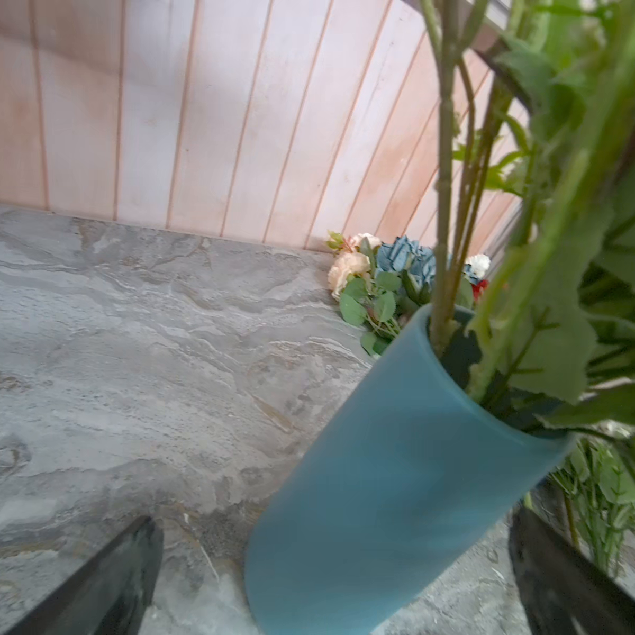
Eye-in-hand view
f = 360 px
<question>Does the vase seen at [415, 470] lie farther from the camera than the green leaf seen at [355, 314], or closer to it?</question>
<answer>Closer</answer>
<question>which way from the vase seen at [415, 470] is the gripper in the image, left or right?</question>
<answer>Left</answer>
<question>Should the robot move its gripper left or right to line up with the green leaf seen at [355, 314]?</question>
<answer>Right</answer>
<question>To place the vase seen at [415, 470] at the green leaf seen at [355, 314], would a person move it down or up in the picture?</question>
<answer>Up</answer>
